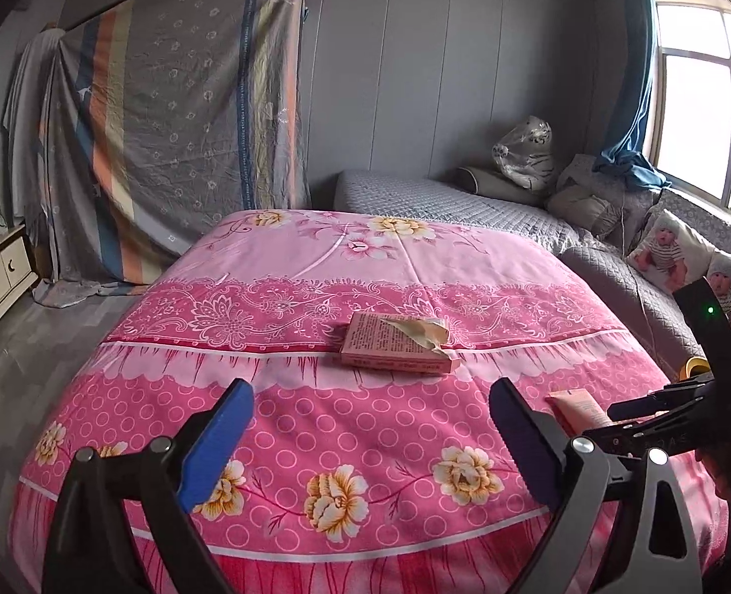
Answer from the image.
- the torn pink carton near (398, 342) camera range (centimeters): 27
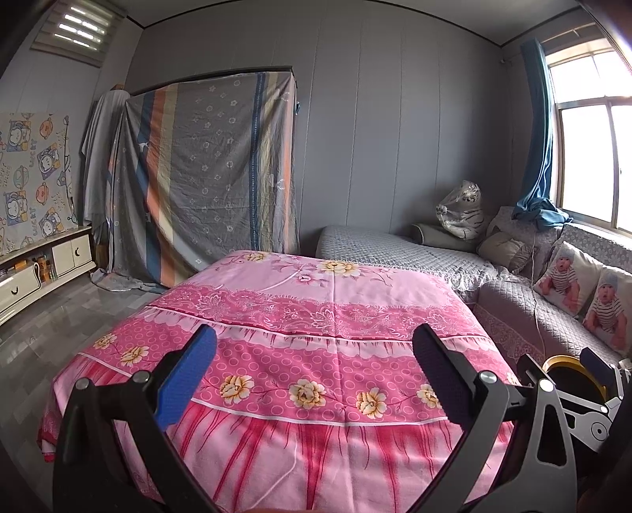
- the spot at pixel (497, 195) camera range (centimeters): 194
